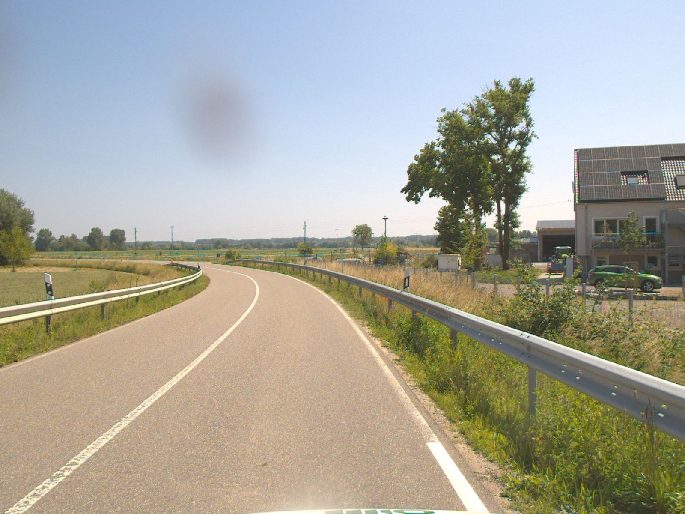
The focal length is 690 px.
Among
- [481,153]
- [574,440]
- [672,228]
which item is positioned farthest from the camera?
[481,153]

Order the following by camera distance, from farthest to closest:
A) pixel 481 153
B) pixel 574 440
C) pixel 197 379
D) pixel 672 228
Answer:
pixel 481 153 > pixel 672 228 > pixel 197 379 > pixel 574 440

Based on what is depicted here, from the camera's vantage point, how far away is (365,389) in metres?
8.29

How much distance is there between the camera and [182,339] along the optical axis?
14164 mm

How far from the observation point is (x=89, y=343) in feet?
46.0

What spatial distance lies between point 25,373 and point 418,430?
6768 mm

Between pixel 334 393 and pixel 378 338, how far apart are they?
5.73m

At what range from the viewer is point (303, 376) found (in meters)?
9.21

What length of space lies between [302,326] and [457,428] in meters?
10.1

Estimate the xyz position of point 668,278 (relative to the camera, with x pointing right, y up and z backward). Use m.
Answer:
(23.44, -1.48, -49.77)

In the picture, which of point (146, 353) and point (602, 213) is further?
point (602, 213)

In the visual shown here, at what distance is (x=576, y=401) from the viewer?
6532 millimetres

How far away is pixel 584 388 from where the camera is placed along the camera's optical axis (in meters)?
5.39

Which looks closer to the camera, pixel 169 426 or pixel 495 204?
pixel 169 426

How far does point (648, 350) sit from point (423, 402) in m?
5.20

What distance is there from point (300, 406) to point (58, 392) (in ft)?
10.6

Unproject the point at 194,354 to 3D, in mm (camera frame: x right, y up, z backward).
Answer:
(-2524, -1573, -11775)

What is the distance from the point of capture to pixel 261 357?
11.1 metres

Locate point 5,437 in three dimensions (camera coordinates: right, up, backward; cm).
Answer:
(-307, -156, -630)

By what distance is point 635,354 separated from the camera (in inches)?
412

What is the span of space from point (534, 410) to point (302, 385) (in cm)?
300

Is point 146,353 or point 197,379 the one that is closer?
point 197,379

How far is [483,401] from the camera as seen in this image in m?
7.16
